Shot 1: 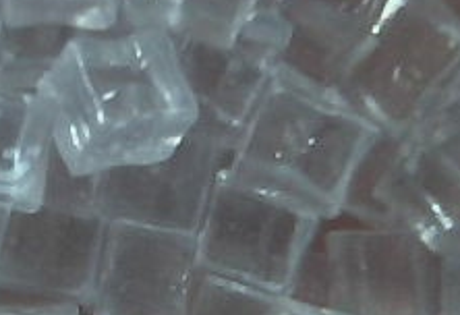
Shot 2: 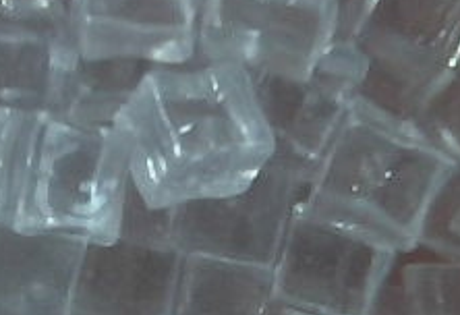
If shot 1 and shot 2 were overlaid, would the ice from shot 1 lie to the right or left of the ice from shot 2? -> Left.
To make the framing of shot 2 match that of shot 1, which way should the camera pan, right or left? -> Right.
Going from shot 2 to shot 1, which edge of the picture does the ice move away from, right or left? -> Right.
